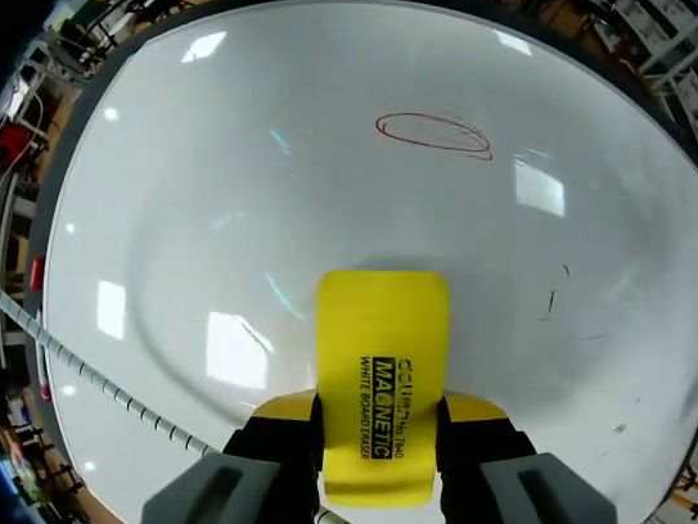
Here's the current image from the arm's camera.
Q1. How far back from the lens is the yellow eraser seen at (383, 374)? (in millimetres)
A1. ~85 millimetres

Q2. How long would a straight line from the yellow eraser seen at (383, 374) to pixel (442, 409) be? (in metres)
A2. ~0.024 metres

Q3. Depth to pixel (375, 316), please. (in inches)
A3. ~3.5 inches

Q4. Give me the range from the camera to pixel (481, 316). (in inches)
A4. ~4.6 inches

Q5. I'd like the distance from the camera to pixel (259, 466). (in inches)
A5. ~2.0 inches

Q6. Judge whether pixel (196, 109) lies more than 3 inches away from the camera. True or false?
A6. True

